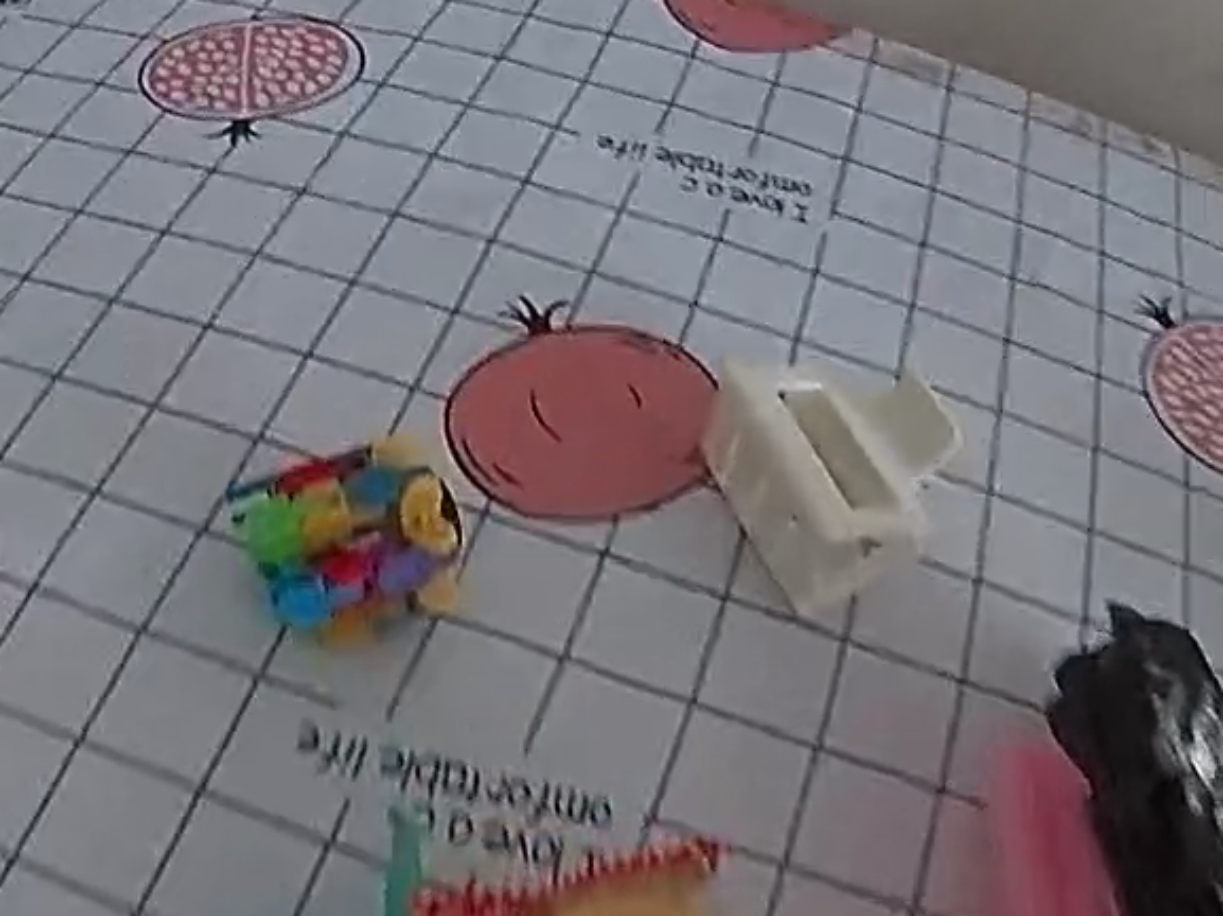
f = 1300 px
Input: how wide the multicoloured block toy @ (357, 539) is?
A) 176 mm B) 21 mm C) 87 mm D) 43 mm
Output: D
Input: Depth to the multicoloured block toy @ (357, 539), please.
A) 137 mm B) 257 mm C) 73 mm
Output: B
